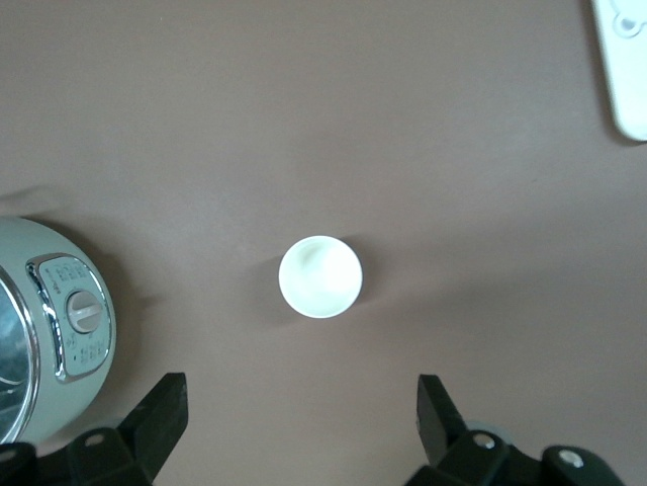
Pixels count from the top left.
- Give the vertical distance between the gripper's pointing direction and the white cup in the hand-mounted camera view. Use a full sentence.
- In the eye-in-hand camera, the up/down gap between the gripper's aim and the white cup is 1.5 cm up.
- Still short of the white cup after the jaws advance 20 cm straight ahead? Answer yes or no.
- yes
